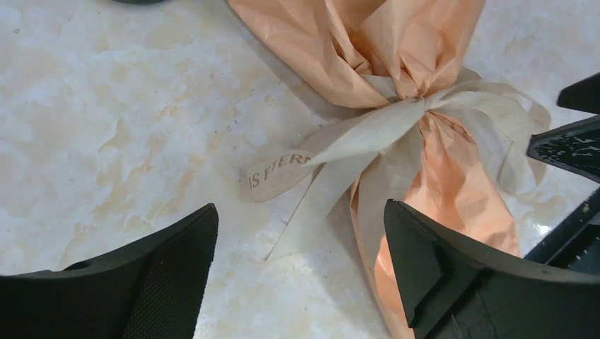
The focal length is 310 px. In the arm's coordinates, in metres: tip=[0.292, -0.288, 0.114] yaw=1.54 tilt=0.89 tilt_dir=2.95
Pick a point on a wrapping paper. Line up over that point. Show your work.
Wrapping paper: pixel (373, 51)
Spot straight below the gripper: (281, 194)
Error right in the picture ~ 0.058 m
Error up in the picture ~ 0.102 m
Picture right, in the arm's axes = (cos(yaw), sin(yaw)) = (cos(1.54), sin(1.54)) = (0.031, 1.000)
Picture up, in the arm's axes = (-sin(yaw), cos(yaw)) = (-1.000, 0.031)
Move = error right * picture right + error up * picture up = 0.058 * (0.031, 1.000) + 0.102 * (-1.000, 0.031) = (-0.100, 0.061) m
Goal = tip + move = (0.292, -0.288) + (-0.100, 0.061) = (0.192, -0.227) m
Length of the move = sqrt((-0.100)**2 + 0.061**2) = 0.117 m
Lined up before the move (within 0.02 m)? 0.117 >= 0.02, so no
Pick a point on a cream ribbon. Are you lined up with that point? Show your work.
Cream ribbon: pixel (347, 145)
Spot straight below the gripper: (281, 194)
Error right in the picture ~ 0.033 m
Error up in the picture ~ 0.035 m
Picture right, in the arm's axes = (cos(yaw), sin(yaw)) = (cos(1.54), sin(1.54)) = (0.031, 1.000)
Picture up, in the arm's axes = (-sin(yaw), cos(yaw)) = (-1.000, 0.031)
Move = error right * picture right + error up * picture up = 0.033 * (0.031, 1.000) + 0.035 * (-1.000, 0.031) = (-0.034, 0.034) m
Goal = tip + move = (0.292, -0.288) + (-0.034, 0.034) = (0.258, -0.254) m
Length of the move = sqrt((-0.034)**2 + 0.034**2) = 0.048 m
Lined up (within 0.02 m)? 0.048 >= 0.02, so no
